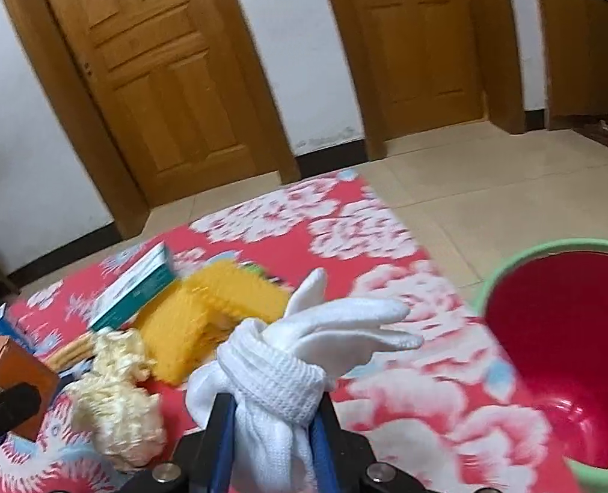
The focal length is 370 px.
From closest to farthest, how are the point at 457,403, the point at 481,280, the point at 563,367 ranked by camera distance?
the point at 457,403 → the point at 563,367 → the point at 481,280

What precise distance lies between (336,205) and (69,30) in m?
1.942

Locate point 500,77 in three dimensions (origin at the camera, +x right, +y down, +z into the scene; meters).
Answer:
(1.117, -1.005, 1.739)

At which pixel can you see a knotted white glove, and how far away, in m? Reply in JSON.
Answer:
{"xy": [287, 368], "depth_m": 0.102}

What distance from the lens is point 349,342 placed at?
116 mm

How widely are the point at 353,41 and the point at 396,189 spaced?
715 mm

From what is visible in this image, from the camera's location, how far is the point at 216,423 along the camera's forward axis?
8.8cm

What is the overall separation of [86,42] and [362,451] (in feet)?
6.970

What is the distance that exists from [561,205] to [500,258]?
48.3cm

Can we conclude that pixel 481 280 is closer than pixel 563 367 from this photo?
No

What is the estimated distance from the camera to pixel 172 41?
1557 mm

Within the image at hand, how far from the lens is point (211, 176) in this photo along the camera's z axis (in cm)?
198.0

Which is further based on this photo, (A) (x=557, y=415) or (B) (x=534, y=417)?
(A) (x=557, y=415)

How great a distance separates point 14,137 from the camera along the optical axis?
1.397 metres

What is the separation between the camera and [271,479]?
91 mm

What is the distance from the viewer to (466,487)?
0.482 ft

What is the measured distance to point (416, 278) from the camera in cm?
28.5

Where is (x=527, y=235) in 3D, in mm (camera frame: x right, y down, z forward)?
(777, -69, 1123)
